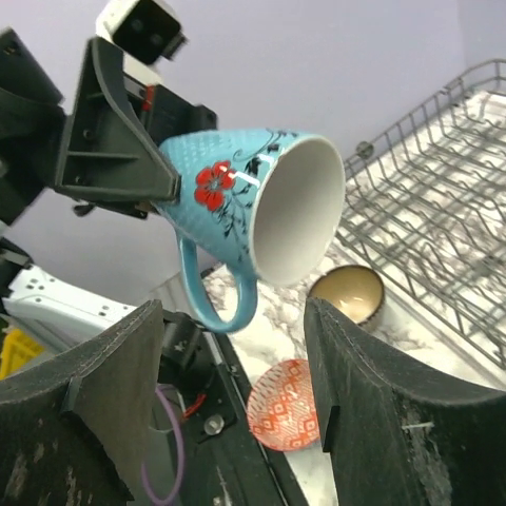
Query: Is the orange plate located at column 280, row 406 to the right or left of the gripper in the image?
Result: right
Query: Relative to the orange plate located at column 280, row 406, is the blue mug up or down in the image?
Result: up
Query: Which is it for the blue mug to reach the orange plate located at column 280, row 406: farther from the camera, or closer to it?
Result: farther
